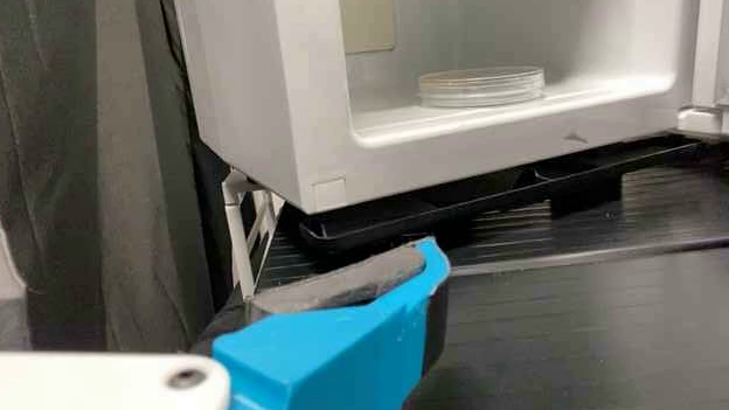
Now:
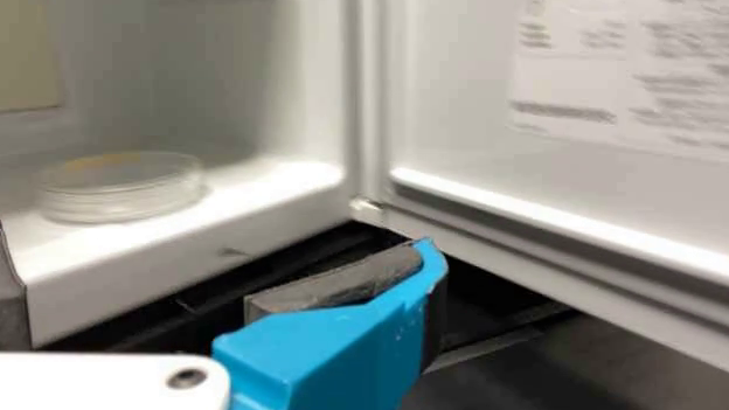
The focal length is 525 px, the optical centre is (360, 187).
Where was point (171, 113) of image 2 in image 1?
[474, 55]
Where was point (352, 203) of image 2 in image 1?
[677, 113]
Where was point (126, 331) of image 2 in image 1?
[496, 186]
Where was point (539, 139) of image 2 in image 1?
out of view
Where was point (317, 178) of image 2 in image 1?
[645, 85]
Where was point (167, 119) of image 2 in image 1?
[470, 60]
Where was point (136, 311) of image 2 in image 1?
[502, 173]
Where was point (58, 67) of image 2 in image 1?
[394, 15]
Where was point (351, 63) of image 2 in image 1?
out of view
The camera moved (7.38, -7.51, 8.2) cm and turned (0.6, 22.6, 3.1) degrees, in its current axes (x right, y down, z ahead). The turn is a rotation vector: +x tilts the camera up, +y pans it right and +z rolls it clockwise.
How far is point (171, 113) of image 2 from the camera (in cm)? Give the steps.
Same point in image 1: (474, 55)
Lens distortion: small
With the camera's turn undone = (474, 55) rotated by (-0.6, -22.6, -3.1) degrees = (257, 61)
Parallax in x = 257 - 171 = 86 px
Pixels from centre = 257 - 360 = -103 px
Depth = (focal length * move right - pixels from centre * move ahead) / parallax = (525 * 7.38 - (-103) * 8.2) / 86 = (3874.5 - (-844.6)) / 86 = 4719.1 / 86 = 54.9 cm
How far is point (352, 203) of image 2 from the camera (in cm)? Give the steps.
Same point in image 1: (677, 113)
Lens distortion: small
With the camera's turn undone = (677, 113) rotated by (-0.6, -22.6, -3.1) degrees = (435, 119)
Parallax in y = 119 - 203 = -84 px
Pixels from centre = 119 - 187 = -68 px
Depth = (focal length * move down - pixels from centre * move ahead) / parallax = (525 * (-7.51) - (-68) * 8.2) / (-84) = (-3942.75 - (-557.6)) / (-84) = -3385.15 / (-84) = 40.3 cm
